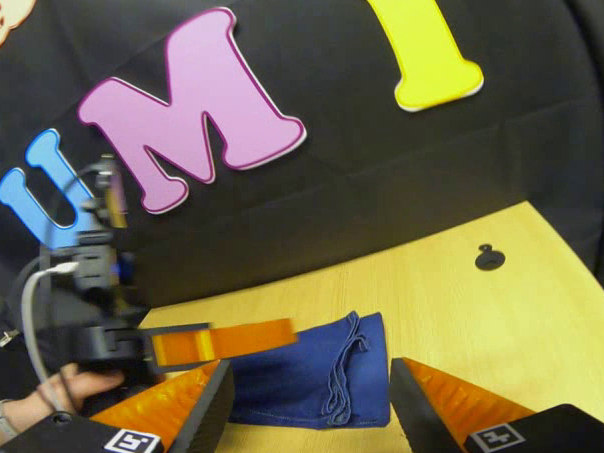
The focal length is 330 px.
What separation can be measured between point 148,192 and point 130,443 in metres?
0.58

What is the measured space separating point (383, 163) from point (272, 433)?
0.51m

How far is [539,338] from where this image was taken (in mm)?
316

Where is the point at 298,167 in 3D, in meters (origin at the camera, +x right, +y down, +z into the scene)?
(-0.006, -0.113, 0.529)

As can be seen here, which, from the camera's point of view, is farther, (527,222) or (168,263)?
(168,263)

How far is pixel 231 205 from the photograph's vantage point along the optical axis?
58.2 centimetres

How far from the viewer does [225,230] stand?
0.62 metres

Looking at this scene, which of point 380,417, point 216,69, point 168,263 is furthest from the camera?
point 168,263

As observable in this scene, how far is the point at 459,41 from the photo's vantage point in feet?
1.24

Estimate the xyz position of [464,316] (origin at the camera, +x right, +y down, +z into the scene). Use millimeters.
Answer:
(245, 154, 420)

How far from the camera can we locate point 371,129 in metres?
0.48

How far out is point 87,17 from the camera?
14.48 inches

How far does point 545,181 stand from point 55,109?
1.02 meters

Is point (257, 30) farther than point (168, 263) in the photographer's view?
No

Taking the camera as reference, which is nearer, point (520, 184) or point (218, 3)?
point (218, 3)

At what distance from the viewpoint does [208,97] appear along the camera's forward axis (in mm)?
462

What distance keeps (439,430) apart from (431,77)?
505mm

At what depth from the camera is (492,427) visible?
2.85 inches

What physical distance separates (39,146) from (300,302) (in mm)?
690

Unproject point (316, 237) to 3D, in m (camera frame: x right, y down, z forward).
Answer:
(0.029, 0.024, 0.622)

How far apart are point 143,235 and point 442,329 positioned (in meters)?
0.61

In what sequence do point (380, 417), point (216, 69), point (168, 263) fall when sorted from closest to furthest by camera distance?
point (380, 417) → point (216, 69) → point (168, 263)

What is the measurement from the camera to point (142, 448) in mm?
61
